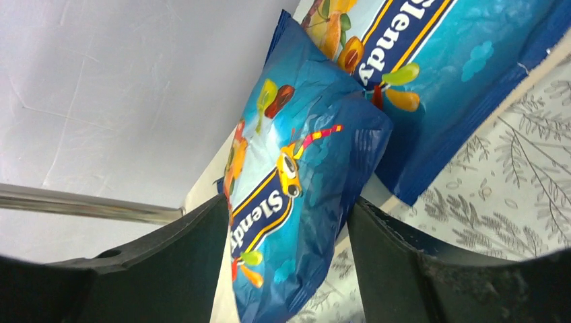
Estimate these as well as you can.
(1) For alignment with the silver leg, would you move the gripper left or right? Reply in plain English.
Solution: Relative to the end effector, the silver leg falls on the left.
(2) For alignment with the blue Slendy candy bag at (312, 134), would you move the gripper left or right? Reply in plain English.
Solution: Relative to the end effector, the blue Slendy candy bag at (312, 134) falls on the right.
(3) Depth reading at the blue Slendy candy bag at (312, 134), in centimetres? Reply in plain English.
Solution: The blue Slendy candy bag at (312, 134) lies at roughly 17 centimeters from the camera.
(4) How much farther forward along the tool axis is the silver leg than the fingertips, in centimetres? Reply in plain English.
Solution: Counting only the direction the gripper points, the silver leg is ahead of the jaw tips by 8 centimeters.
